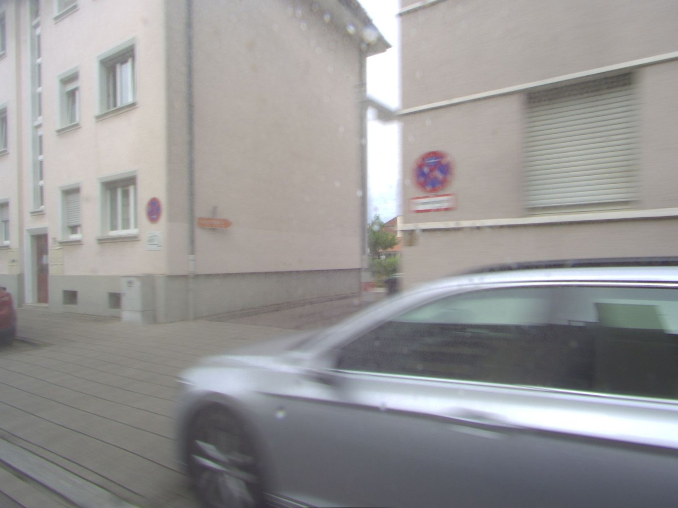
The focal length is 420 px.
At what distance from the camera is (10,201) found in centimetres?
1439

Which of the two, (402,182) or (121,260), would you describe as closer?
(402,182)

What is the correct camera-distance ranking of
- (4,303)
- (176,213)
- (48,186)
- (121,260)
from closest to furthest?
(4,303)
(176,213)
(121,260)
(48,186)

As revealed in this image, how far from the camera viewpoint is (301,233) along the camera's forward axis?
13674mm

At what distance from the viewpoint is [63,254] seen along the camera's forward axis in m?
12.1

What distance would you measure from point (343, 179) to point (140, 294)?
28.7 ft

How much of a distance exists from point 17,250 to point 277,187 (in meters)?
8.98

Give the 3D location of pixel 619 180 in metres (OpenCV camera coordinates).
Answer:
(3.25, -0.81, 4.80)

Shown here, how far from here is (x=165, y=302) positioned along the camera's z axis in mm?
9463

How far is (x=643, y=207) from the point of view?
4.65m

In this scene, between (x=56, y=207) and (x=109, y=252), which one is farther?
(x=56, y=207)

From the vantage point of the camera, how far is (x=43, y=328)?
9056mm

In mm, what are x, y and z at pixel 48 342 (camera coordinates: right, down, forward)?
(-5333, 1559, 7659)

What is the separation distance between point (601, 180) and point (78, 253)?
489 inches

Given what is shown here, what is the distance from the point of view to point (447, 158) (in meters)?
5.70

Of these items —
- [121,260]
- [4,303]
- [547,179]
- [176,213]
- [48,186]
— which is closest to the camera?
[547,179]

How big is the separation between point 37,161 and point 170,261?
7.72 meters

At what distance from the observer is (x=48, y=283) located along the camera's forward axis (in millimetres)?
12602

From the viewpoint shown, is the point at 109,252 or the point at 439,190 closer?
the point at 439,190

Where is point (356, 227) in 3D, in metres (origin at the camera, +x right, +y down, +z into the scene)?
(0.68, -1.01, 16.68)

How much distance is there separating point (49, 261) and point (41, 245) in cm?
71

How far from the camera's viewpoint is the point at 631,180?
4734mm

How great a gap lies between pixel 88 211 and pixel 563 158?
37.5 ft
